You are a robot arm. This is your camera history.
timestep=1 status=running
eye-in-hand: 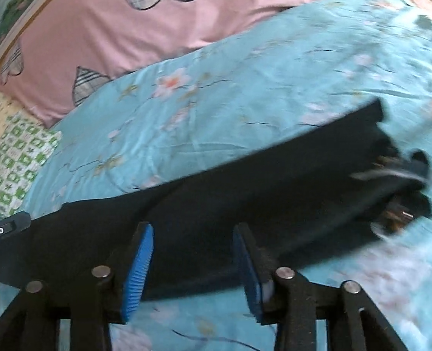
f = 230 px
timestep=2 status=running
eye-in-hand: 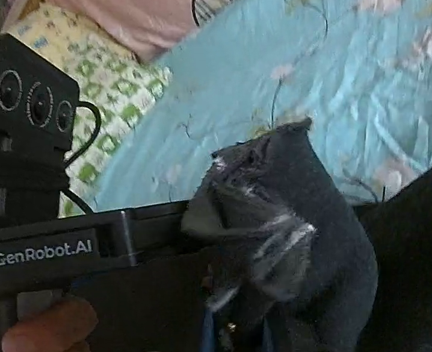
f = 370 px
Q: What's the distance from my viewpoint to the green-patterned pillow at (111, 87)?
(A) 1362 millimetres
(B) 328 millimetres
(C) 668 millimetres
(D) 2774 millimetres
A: (C)
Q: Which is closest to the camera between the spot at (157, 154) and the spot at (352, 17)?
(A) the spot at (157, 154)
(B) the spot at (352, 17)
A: (B)
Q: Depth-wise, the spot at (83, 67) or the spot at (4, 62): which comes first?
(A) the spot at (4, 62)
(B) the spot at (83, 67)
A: (A)
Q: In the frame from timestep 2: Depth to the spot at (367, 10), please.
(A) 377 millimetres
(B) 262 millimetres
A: (A)
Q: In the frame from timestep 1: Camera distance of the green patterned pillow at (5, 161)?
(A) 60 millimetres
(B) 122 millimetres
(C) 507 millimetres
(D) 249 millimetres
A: (C)
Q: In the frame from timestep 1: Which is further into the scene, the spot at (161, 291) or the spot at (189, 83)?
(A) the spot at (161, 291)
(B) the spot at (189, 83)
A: (B)
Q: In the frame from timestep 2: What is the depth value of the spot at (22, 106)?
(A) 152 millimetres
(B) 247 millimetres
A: (A)
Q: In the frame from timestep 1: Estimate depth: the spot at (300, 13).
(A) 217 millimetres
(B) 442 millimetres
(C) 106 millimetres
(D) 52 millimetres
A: (B)
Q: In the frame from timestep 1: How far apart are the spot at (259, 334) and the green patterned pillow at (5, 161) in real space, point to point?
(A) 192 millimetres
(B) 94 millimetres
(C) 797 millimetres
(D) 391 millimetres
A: (C)
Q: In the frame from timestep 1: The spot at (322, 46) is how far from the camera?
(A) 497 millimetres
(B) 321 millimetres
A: (B)
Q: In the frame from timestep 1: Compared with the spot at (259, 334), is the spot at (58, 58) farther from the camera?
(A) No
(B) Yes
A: (B)
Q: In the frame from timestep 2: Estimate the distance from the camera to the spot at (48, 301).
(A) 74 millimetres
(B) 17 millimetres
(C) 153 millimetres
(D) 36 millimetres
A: (C)
